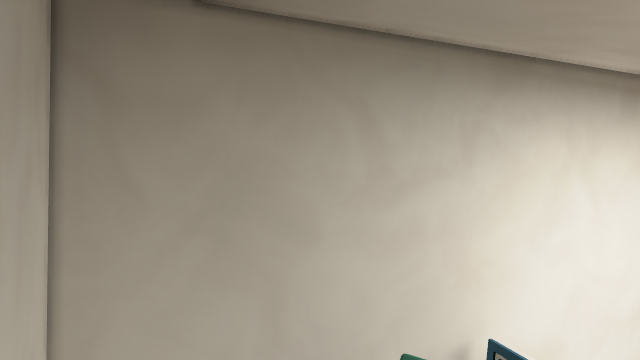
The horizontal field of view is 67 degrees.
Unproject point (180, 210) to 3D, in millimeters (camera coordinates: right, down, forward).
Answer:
(-414, 90, 1445)

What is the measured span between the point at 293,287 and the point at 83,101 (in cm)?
84.7

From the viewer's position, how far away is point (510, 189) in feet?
6.378

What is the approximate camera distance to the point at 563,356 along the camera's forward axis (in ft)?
7.146

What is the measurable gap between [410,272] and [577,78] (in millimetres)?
1081

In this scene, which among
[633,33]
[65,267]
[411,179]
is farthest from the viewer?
[411,179]

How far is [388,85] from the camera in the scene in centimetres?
167.3

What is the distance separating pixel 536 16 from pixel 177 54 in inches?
39.37

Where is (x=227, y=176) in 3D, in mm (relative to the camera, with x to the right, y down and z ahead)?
(-283, -11, 1489)

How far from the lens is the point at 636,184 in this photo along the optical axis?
2.242 metres

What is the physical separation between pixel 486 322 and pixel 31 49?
5.929ft

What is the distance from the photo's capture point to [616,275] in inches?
88.92

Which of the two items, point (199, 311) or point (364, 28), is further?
point (364, 28)

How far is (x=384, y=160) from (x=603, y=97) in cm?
110.5

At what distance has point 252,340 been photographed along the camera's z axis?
62.27 inches

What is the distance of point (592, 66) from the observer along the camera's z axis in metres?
2.038

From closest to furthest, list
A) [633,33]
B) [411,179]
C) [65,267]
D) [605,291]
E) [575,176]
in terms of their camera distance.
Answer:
[65,267], [633,33], [411,179], [575,176], [605,291]

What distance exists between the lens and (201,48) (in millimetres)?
1416

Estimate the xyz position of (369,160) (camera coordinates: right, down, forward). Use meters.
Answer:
(0.170, -0.067, 1.677)

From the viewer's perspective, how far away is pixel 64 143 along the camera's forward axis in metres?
1.305

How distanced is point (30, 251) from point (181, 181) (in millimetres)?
484

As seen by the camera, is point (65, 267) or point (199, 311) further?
point (199, 311)

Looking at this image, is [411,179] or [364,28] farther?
[411,179]
